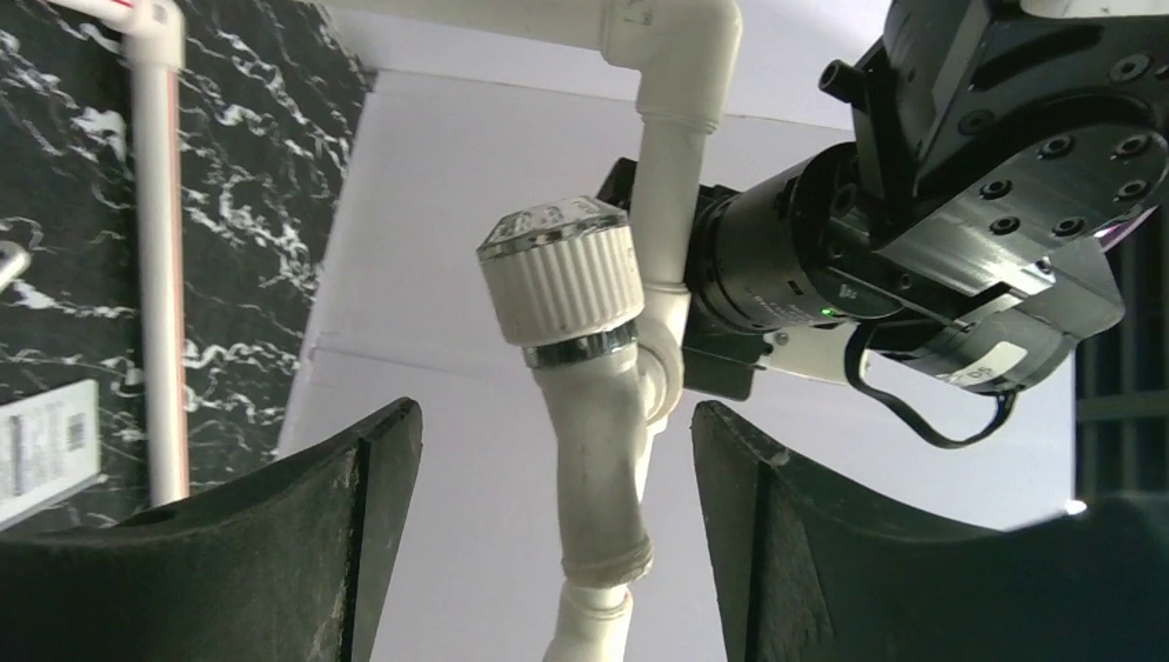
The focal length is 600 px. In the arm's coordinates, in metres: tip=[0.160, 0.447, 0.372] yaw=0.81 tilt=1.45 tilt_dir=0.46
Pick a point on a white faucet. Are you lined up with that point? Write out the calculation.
White faucet: pixel (585, 346)
Where the gripper would land, going straight down: (554, 407)
Error right in the picture ≈ 0.011 m
Error up in the picture ≈ 0.016 m
Picture right, in the arm's axes = (cos(yaw), sin(yaw)) = (cos(0.81), sin(0.81)) = (0.689, 0.724)
Picture up, in the arm's axes = (-sin(yaw), cos(yaw)) = (-0.724, 0.689)
Move = error right · picture right + error up · picture up = 0.011 · (0.689, 0.724) + 0.016 · (-0.724, 0.689) = (-0.004, 0.019) m
Goal = tip + move = (0.160, 0.447) + (-0.004, 0.019) = (0.156, 0.466) m
Distance to move = √((-0.004)² + 0.019²) = 0.019 m
Lined up (within 0.02 m)? 0.019 < 0.02, so yes
